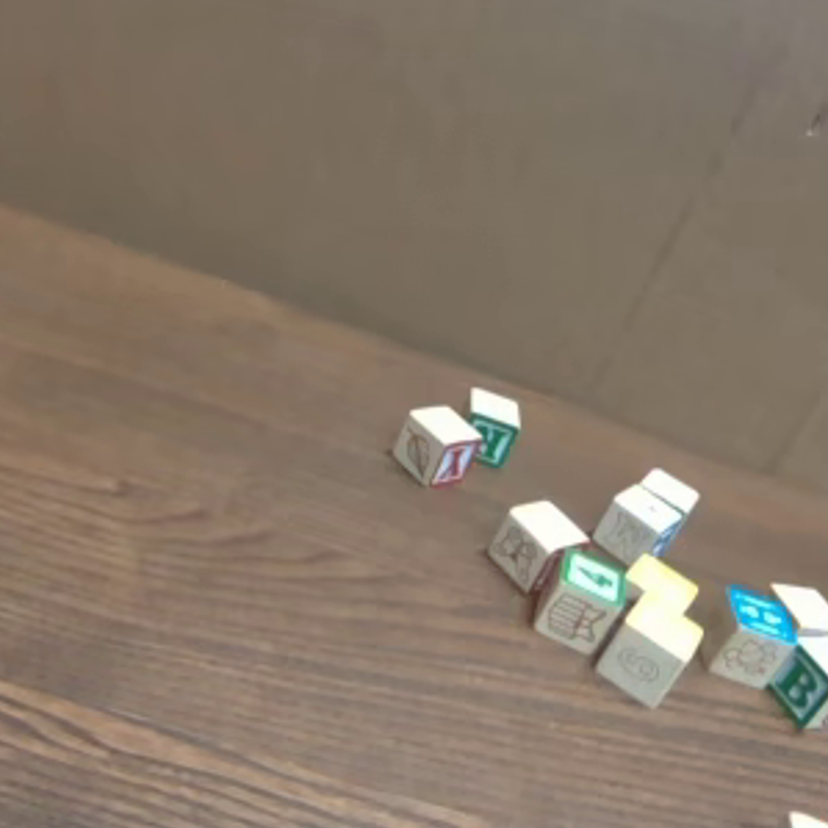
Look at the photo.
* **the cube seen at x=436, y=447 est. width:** 0.040 meters.
